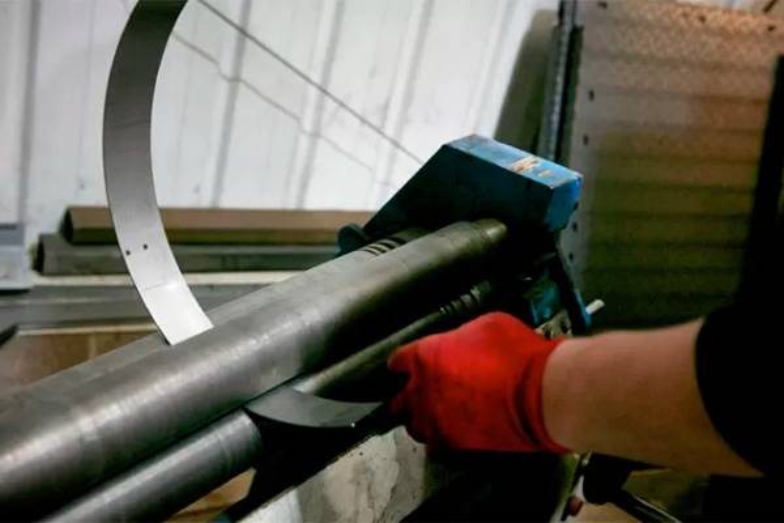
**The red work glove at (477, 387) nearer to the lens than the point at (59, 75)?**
Yes

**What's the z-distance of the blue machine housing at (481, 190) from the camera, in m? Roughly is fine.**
1.30 meters

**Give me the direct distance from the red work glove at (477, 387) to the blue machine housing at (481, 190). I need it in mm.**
358 millimeters

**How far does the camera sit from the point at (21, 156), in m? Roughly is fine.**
1.45 meters

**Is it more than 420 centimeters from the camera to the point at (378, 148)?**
No

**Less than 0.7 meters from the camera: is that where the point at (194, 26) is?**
No

